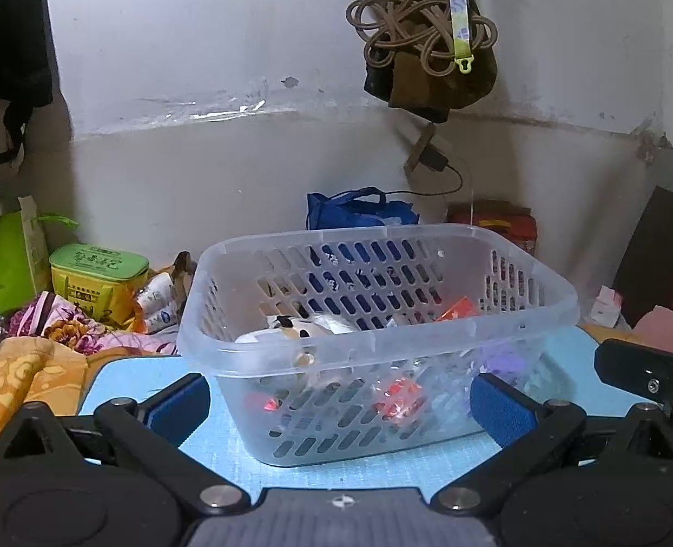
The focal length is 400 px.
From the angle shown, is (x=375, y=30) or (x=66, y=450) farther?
(x=375, y=30)

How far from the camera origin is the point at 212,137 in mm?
928

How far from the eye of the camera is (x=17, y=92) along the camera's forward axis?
26.25 inches

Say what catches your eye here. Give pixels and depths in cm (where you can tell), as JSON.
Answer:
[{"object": "red shiny wrapper", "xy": [399, 399], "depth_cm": 26.0}, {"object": "green tin", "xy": [99, 280], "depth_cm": 88.1}, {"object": "clear plastic basket", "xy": [372, 334]}, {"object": "small orange-red packet", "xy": [459, 307]}, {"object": "white wall", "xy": [210, 64], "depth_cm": 85.8}, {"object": "light blue mat", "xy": [231, 448], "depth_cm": 29.7}]

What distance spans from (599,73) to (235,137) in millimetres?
1049

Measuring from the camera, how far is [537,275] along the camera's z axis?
1.001ft

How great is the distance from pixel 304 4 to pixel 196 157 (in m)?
0.469

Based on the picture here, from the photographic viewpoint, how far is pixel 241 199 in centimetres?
99.7

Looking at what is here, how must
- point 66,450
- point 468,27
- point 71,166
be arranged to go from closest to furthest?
point 66,450 < point 468,27 < point 71,166

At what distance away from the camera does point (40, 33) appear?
2.335 feet

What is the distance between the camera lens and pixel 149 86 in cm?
86.2

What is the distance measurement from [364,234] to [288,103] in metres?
0.662

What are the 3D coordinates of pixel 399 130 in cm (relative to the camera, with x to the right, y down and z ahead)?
(15.6, -35.7, 95.6)

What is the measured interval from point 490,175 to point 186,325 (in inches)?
38.33

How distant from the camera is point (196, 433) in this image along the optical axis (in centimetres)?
30.8

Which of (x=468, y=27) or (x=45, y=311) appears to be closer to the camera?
(x=468, y=27)

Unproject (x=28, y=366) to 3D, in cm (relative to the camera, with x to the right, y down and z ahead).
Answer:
(-65.4, 19.0, 65.4)

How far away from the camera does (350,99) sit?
36.20 inches
